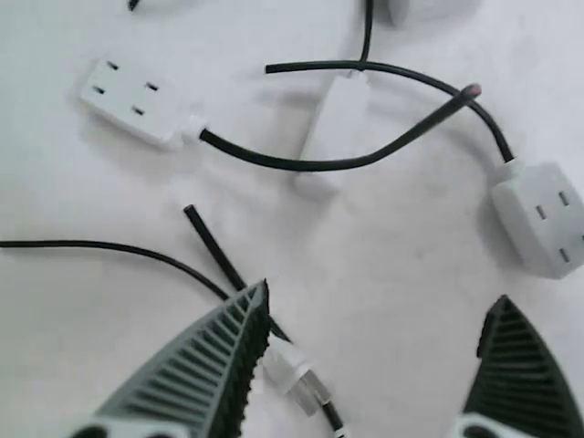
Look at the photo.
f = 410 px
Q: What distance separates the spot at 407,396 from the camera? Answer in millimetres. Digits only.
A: 204
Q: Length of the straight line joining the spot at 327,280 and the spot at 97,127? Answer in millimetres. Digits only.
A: 139
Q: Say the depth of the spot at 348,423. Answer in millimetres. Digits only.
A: 203
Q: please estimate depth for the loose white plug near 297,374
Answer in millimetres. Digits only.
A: 188
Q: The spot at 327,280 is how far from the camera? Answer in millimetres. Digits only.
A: 206
